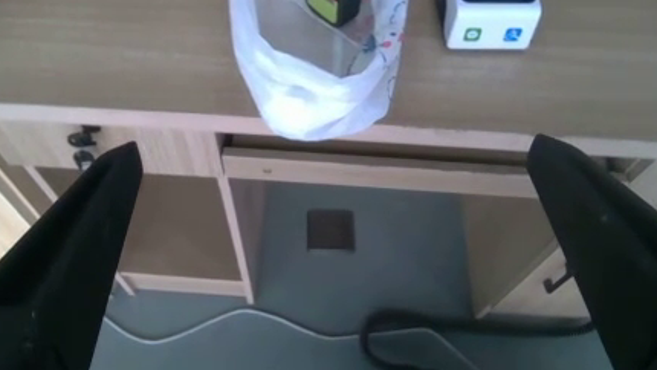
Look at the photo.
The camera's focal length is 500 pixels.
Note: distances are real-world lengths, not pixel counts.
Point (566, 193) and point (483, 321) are 111.1 cm apart.
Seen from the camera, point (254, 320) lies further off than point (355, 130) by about 60.3 cm.
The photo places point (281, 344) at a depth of 107.3 cm.
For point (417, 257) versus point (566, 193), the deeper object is point (417, 257).
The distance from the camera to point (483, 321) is 114.4 cm.
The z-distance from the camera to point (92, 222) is 9.5 cm.
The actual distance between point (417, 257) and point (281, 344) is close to 37.9 cm.
